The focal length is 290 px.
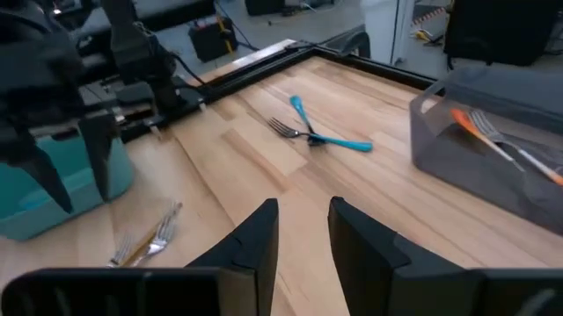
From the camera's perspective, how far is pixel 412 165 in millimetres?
364

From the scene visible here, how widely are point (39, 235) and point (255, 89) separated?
0.451 metres

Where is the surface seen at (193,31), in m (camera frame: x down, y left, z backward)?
(-1.378, 0.927, -3.029)

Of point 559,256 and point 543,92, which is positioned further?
point 543,92

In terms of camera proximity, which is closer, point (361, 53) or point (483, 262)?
point (483, 262)

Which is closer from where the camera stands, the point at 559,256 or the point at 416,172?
the point at 559,256

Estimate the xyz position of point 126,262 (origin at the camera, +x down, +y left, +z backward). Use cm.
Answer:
(12.1, 18.0, -33.1)

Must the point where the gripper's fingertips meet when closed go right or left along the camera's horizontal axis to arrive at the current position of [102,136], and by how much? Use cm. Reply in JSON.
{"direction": "left", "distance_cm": 17.8}

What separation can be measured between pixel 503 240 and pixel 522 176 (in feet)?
0.207

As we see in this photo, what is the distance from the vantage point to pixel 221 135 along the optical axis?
1.678 ft

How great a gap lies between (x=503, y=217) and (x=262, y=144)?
1.058 feet

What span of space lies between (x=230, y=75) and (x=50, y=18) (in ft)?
1.314

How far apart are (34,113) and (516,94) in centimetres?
52.5

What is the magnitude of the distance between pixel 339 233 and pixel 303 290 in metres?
0.206

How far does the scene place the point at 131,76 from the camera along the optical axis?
51.3 cm

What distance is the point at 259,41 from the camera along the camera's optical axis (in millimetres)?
3431

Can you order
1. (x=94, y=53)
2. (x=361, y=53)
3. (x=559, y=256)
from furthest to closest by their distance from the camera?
(x=94, y=53), (x=361, y=53), (x=559, y=256)

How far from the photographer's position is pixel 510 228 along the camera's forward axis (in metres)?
0.276

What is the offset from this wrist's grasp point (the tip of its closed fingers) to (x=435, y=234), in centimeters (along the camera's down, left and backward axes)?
(5.7, -14.6, -17.7)

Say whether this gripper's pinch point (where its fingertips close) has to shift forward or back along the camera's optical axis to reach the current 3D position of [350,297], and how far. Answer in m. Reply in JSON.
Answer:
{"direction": "back", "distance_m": 0.026}

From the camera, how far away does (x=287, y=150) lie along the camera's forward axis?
43.9 centimetres

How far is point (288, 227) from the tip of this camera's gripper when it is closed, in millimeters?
228

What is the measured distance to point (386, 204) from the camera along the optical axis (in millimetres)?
327

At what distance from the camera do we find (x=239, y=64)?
0.754 metres

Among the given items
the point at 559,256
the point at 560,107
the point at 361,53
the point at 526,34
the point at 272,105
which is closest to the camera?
the point at 559,256

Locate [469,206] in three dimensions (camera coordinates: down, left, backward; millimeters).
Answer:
(50, -203, -303)

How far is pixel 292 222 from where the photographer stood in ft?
1.095
